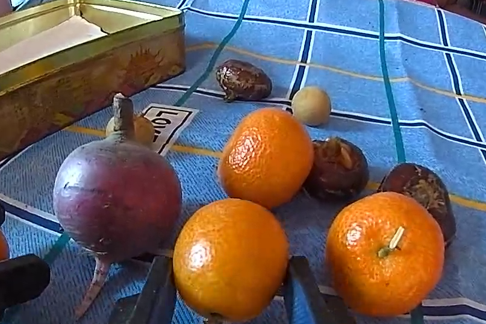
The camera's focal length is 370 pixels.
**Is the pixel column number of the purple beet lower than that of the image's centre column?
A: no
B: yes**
B: yes

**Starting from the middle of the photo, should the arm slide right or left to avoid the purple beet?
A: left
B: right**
B: right

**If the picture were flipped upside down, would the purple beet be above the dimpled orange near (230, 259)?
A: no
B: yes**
A: no

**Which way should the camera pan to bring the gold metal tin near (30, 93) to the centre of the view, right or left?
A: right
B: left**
B: left

